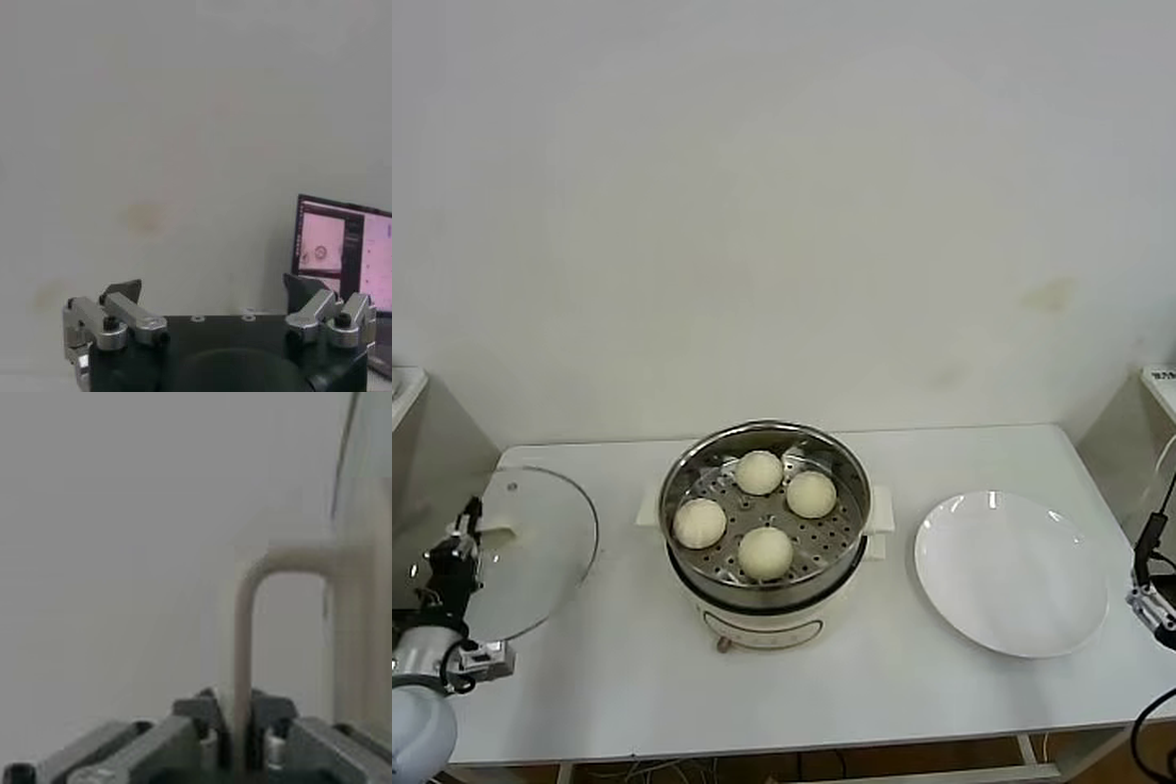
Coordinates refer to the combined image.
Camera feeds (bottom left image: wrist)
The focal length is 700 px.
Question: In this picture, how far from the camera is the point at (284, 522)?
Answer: Depth: 54.8 centimetres.

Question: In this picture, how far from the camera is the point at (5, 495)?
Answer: Depth: 52.6 centimetres.

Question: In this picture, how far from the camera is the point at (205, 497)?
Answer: Depth: 53.9 centimetres.

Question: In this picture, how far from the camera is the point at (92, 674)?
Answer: Depth: 56.1 centimetres.

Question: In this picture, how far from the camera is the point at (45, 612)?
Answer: Depth: 54.8 centimetres.

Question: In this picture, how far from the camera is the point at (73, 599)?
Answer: Depth: 54.7 centimetres.

